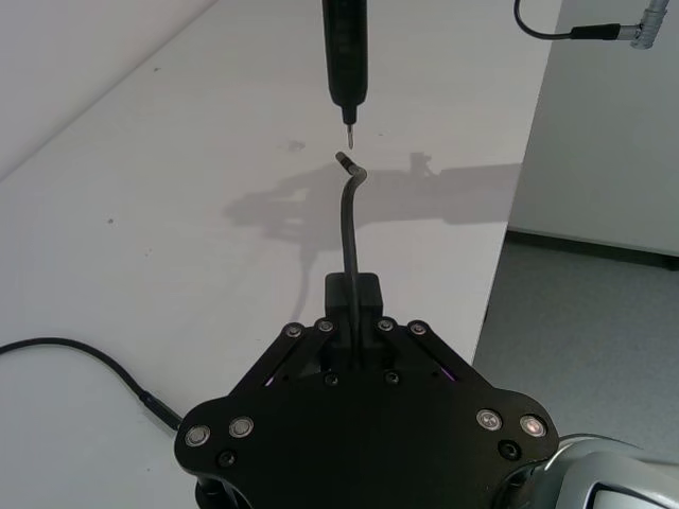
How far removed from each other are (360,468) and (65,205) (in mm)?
441

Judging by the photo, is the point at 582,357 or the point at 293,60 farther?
the point at 582,357

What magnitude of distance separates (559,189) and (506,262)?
10.66 inches

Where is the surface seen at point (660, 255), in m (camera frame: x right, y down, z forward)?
(0.934, -0.013, 1.207)

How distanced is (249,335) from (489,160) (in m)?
0.25

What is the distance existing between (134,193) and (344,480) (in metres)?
0.40

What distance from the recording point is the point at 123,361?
294mm

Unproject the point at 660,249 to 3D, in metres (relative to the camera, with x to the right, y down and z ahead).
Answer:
(0.871, -0.026, 1.126)

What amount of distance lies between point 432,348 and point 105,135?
0.49 meters

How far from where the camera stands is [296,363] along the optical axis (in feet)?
0.45

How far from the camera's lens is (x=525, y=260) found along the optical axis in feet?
4.16

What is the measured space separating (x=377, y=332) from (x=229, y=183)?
0.29 meters

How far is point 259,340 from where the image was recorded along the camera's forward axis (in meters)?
0.29

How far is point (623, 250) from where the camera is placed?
4.055ft

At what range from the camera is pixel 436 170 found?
36.5 cm

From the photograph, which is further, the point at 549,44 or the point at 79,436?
the point at 549,44

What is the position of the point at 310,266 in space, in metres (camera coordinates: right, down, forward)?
(-0.023, 0.006, 0.321)

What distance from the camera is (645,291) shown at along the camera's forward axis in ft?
3.76

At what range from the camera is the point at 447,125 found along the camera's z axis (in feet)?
1.32

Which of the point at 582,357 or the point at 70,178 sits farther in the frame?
the point at 582,357

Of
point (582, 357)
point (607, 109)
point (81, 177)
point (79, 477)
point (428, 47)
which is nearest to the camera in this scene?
point (79, 477)

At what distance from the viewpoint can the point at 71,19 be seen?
0.50 metres

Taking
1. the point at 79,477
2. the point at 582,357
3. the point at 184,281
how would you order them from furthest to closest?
the point at 582,357, the point at 184,281, the point at 79,477
